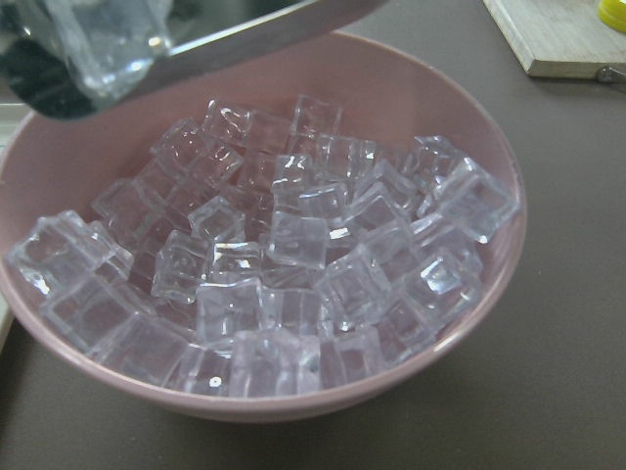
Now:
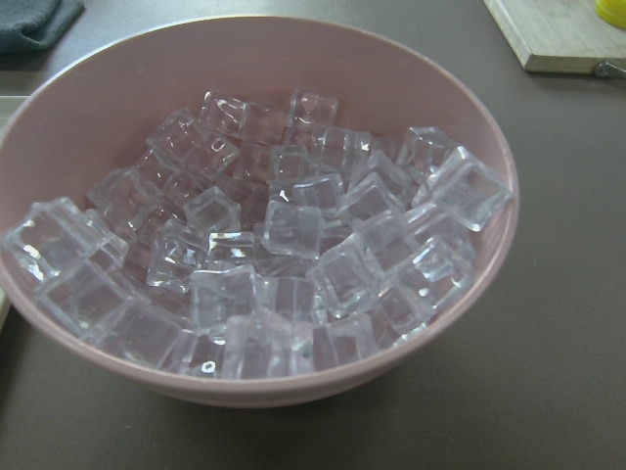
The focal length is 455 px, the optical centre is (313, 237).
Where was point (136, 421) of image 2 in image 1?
[141, 433]
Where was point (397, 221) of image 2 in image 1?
[403, 232]
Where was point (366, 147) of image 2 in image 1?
[371, 156]
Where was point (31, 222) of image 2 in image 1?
[37, 237]
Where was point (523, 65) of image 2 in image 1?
[526, 70]
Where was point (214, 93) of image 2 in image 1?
[218, 101]
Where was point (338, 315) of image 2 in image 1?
[345, 327]
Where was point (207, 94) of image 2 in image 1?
[211, 102]
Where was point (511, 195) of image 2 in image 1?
[518, 207]
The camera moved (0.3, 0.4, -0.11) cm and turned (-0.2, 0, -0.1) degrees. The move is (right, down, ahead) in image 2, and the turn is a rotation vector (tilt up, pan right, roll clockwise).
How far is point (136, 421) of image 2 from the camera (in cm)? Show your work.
Match in image 1: (141, 433)
Lens distortion: small
Corrected for the turn = (141, 433) rotated by (0.2, 0, 0.1) degrees = (141, 431)
Parallax in y = 431 − 421 = 10 px
Pixels from centre = 431 − 237 = 194 px
Depth = (focal length × move down − pixels from centre × move ahead) / parallax = (455 × 0.4 − 194 × (-0.11)) / 10 = (182 − (-21.34)) / 10 = 203.34 / 10 = 20.3 cm
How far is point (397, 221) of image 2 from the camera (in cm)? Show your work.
Match in image 1: (403, 232)
Lens distortion: small
Corrected for the turn = (403, 232) rotated by (0.2, 0, 0.1) degrees = (403, 231)
Parallax in y = 231 − 221 = 10 px
Pixels from centre = 231 − 237 = -6 px
Depth = (focal length × move down − pixels from centre × move ahead) / parallax = (455 × 0.4 − (-6) × (-0.11)) / 10 = (182 − 0.66) / 10 = 181.34 / 10 = 18.1 cm
